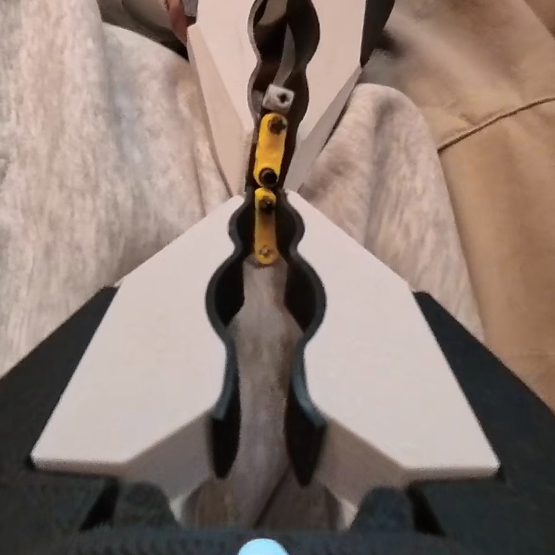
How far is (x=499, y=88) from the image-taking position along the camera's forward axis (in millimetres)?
174

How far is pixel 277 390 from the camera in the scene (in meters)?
0.155

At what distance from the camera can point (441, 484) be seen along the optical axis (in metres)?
0.065

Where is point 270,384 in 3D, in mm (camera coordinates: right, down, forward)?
(-3, 32, 154)

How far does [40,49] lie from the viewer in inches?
6.57

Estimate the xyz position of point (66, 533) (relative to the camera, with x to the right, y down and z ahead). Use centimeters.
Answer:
(-2.5, 3.0, 5.9)

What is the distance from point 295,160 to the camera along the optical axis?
0.536 feet

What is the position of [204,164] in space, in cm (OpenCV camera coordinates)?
(-2.7, -4.3, 17.3)

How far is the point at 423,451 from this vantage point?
6.9cm

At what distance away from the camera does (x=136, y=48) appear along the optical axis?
0.199m

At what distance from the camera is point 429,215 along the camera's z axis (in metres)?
0.162

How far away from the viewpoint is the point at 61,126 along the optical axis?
15.7 centimetres
